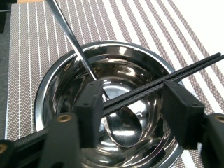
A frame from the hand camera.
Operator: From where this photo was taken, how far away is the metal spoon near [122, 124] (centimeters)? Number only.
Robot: 15.6
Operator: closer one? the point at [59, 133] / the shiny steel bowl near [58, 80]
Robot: point at [59, 133]
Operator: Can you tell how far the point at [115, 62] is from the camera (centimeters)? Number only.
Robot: 17.5
